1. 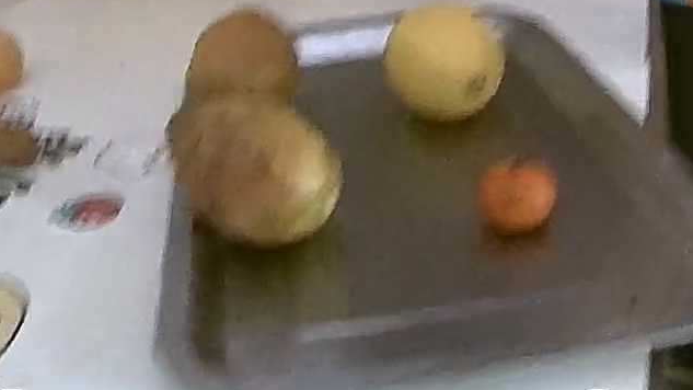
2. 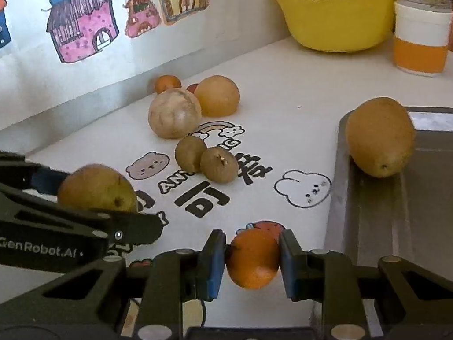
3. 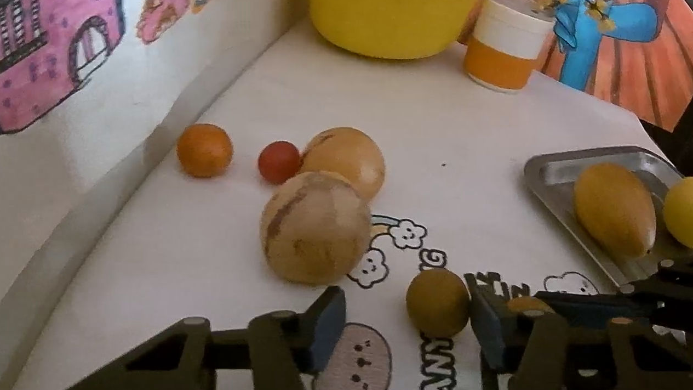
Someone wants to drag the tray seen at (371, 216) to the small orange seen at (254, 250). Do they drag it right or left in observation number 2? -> left
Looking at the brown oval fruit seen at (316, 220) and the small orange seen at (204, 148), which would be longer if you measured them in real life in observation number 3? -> the brown oval fruit
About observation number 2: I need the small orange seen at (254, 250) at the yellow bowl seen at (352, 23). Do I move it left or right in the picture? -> right
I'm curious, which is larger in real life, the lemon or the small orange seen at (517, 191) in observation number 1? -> the lemon
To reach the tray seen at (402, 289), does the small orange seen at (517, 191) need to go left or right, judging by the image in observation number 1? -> left
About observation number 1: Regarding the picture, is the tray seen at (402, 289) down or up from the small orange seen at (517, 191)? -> down
